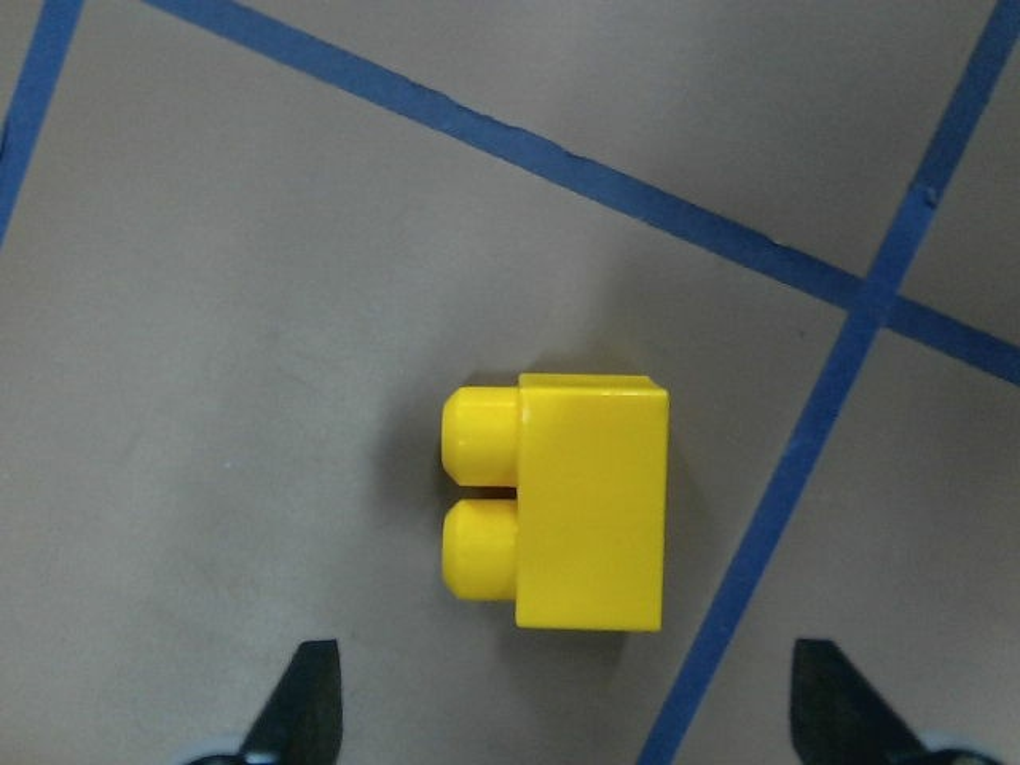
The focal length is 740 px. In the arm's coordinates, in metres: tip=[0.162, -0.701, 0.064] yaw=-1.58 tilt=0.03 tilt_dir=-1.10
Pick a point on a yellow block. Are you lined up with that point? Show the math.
Yellow block: pixel (576, 439)
Spot straight below the gripper: (560, 597)
Offset right in the image ~ 0.005 m
Offset up in the image ~ 0.042 m
Image right, in the arm's axes = (cos(yaw), sin(yaw)) = (cos(-1.58), sin(-1.58)) = (-0.009, -1.000)
Image up, in the arm's axes = (-sin(yaw), cos(yaw)) = (1.000, -0.009)
Move = offset right * image right + offset up * image up = 0.005 * (-0.009, -1.000) + 0.042 * (1.000, -0.009) = (0.042, -0.005) m
Target = tip + move = (0.162, -0.701) + (0.042, -0.005) = (0.204, -0.706) m
Distance to move = sqrt(0.042**2 + (-0.005)**2) = 0.042 m
Lined up (within 0.02 m)? 0.042 >= 0.02, so no
